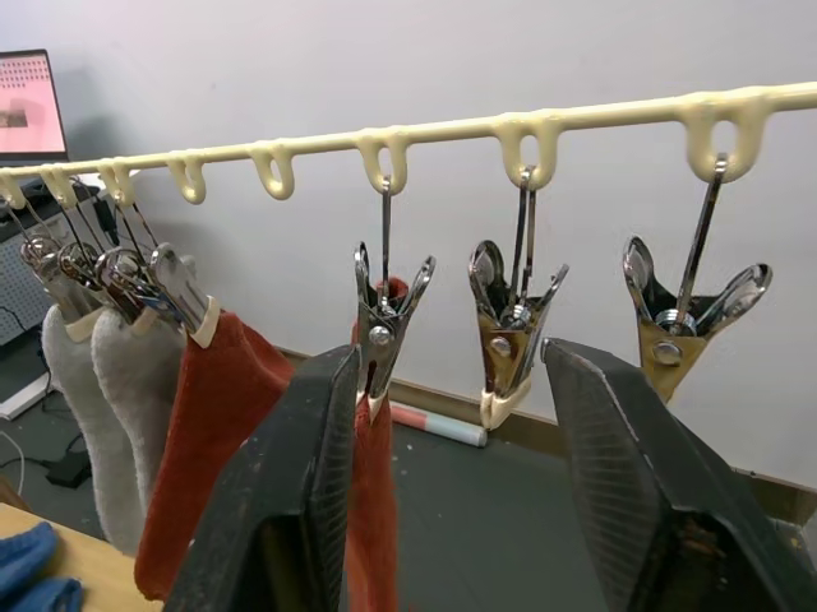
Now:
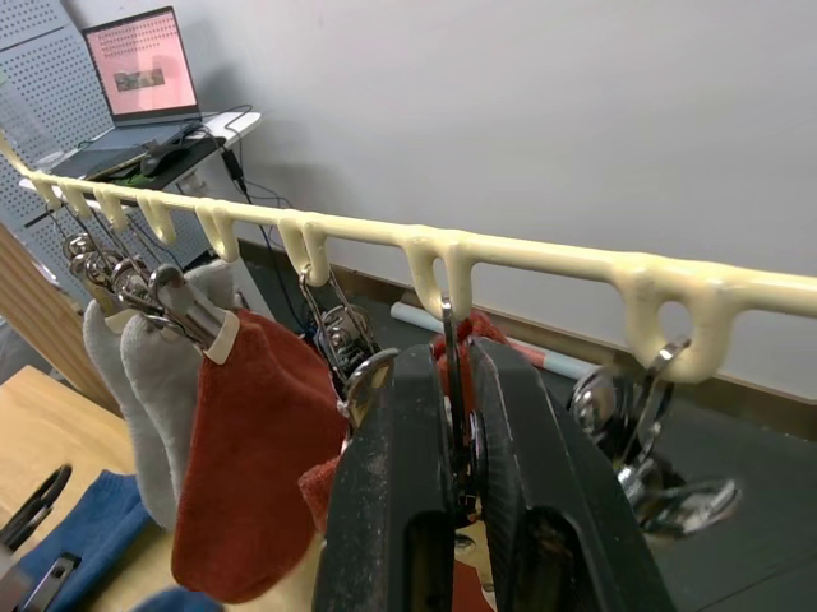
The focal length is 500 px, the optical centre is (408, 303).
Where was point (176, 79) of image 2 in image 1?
[42, 124]
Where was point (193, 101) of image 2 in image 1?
[61, 148]
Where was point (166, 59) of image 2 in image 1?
[32, 102]
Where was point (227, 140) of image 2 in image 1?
[102, 190]
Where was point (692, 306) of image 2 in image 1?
moved
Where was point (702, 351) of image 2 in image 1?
moved
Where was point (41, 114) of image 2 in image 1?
out of view
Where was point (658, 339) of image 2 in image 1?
moved
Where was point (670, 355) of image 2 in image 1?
moved
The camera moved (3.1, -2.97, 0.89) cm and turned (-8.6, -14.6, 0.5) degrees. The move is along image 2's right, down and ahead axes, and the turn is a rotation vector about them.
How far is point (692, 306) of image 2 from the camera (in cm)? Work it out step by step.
Match in image 1: it moved, so can't triangulate
Estimated depth ≈ 7.5 cm
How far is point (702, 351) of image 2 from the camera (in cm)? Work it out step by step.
Match in image 1: it moved, so can't triangulate
Estimated depth ≈ 7.4 cm
